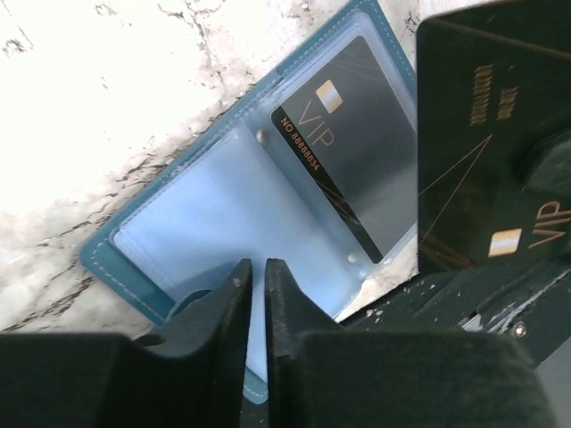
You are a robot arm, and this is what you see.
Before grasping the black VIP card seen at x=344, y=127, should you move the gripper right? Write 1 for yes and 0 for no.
1
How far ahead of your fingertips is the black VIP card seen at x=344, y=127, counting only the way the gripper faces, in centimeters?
4.9 centimeters.
